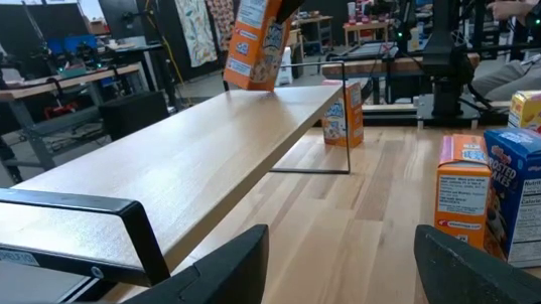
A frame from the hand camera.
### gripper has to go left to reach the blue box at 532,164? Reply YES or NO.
NO

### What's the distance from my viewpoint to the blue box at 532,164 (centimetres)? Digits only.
26.4

